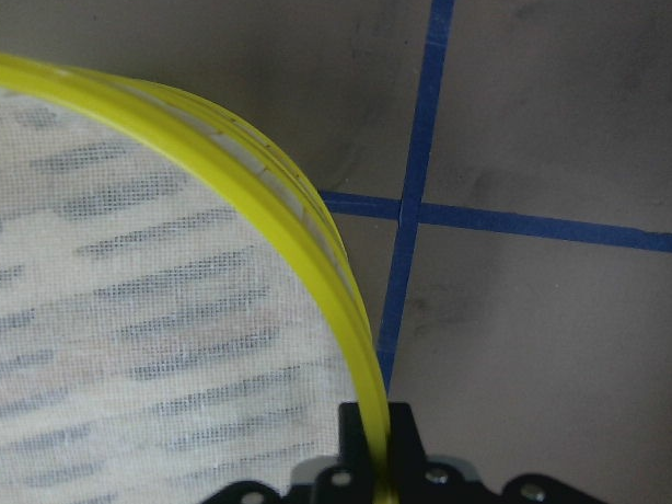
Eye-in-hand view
Q1. Which is at less depth: the spot at pixel (183, 34) or the spot at pixel (188, 309)?
A1. The spot at pixel (188, 309).

Q2. If I'm looking through this camera, how far away is the spot at pixel (601, 134)? (Unit: meters)
A2. 0.239 m.

Q3. quick q: the spot at pixel (395, 343) under 0.1 m from the cam?
A3. No.

Q4. Range to the spot at pixel (30, 436)? (Unit: meters)
A4. 0.166 m.

Q5. dist the spot at pixel (188, 309) to the spot at pixel (601, 134)? (Unit: meters)
A5. 0.204 m.

